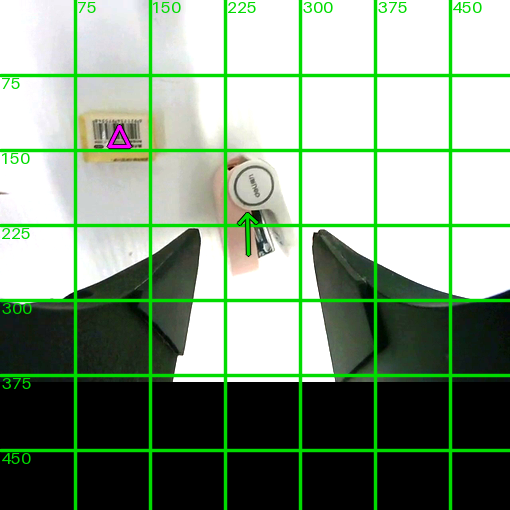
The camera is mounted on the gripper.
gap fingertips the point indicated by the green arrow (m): 0.018
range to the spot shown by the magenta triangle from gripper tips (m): 0.080
